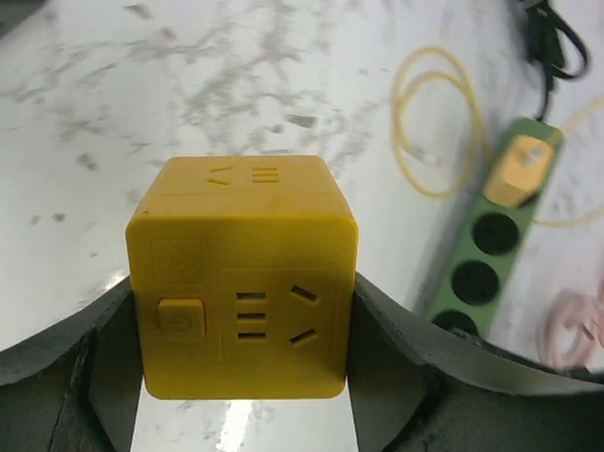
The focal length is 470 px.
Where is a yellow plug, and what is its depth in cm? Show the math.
Position in the image: (519, 174)
Opposite edges: (504, 205), (537, 138)
Size in the image = sqrt((537 - 504)^2 + (205 - 138)^2) = 75 px
Physical size: about 5.7 cm
Distance = focal length * physical size / size in the image = 470 * 5.7 / 75 = 35.7 cm
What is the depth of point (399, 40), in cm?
37.0
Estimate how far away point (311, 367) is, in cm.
12.7
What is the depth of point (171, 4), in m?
0.272
